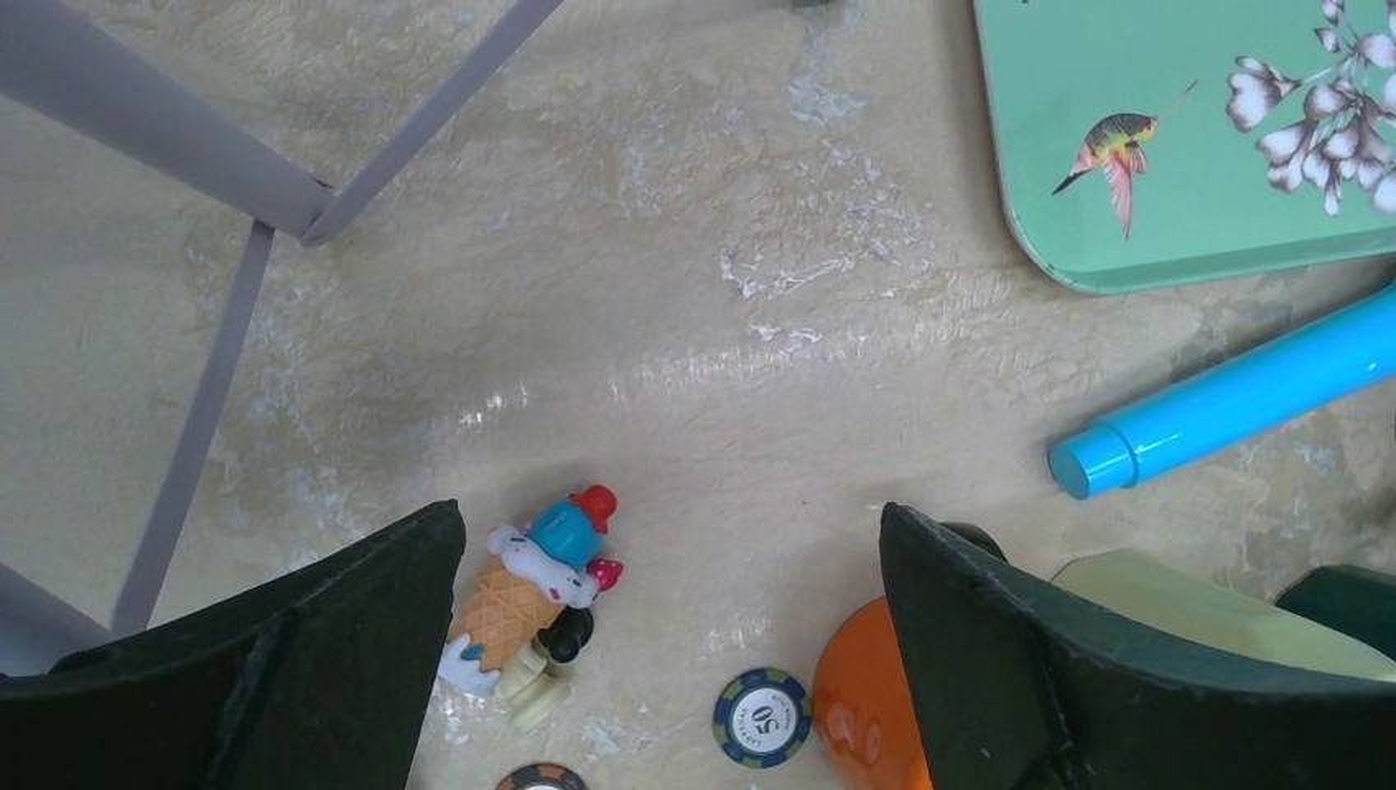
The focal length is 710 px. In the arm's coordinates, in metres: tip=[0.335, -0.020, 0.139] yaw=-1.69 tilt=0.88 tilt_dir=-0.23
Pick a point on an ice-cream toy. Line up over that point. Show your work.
Ice-cream toy: pixel (545, 575)
Spot straight below the gripper: (639, 472)
Gap right in the picture ~ -0.032 m
Gap up in the picture ~ -0.031 m
Picture right, in the arm's axes = (cos(yaw), sin(yaw)) = (cos(-1.69), sin(-1.69)) = (-0.119, -0.993)
Picture up, in the arm's axes = (-sin(yaw), cos(yaw)) = (0.993, -0.119)
Move = gap right * picture right + gap up * picture up = -0.032 * (-0.119, -0.993) + (-0.031) * (0.993, -0.119) = (-0.027, 0.035) m
New position = tip + move = (0.335, -0.020) + (-0.027, 0.035) = (0.308, 0.015) m
Length of the move = sqrt((-0.027)**2 + 0.035**2) = 0.044 m
Lined up already (within 0.02 m)? 0.044 >= 0.02, so no
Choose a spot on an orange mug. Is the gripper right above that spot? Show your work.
Orange mug: pixel (865, 716)
Spot straight below the gripper: (639, 472)
Gap right in the picture ~ 0.078 m
Gap up in the picture ~ -0.083 m
Picture right, in the arm's axes = (cos(yaw), sin(yaw)) = (cos(-1.69), sin(-1.69)) = (-0.119, -0.993)
Picture up, in the arm's axes = (-sin(yaw), cos(yaw)) = (0.993, -0.119)
Move = gap right * picture right + gap up * picture up = 0.078 * (-0.119, -0.993) + (-0.083) * (0.993, -0.119) = (-0.092, -0.068) m
New position = tip + move = (0.335, -0.020) + (-0.092, -0.068) = (0.243, -0.088) m
Length of the move = sqrt((-0.092)**2 + (-0.068)**2) = 0.114 m
Lined up (within 0.02 m)? 0.114 >= 0.02, so no
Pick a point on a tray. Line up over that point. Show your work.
Tray: pixel (1194, 114)
Spot straight below the gripper: (639, 472)
Gap right in the picture ~ 0.240 m
Gap up in the picture ~ 0.157 m
Picture right, in the arm's axes = (cos(yaw), sin(yaw)) = (cos(-1.69), sin(-1.69)) = (-0.119, -0.993)
Picture up, in the arm's axes = (-sin(yaw), cos(yaw)) = (0.993, -0.119)
Move = gap right * picture right + gap up * picture up = 0.240 * (-0.119, -0.993) + 0.157 * (0.993, -0.119) = (0.127, -0.257) m
New position = tip + move = (0.335, -0.020) + (0.127, -0.257) = (0.462, -0.277) m
Length of the move = sqrt(0.127**2 + (-0.257)**2) = 0.287 m
Lined up already (within 0.02 m)? 0.287 >= 0.02, so no
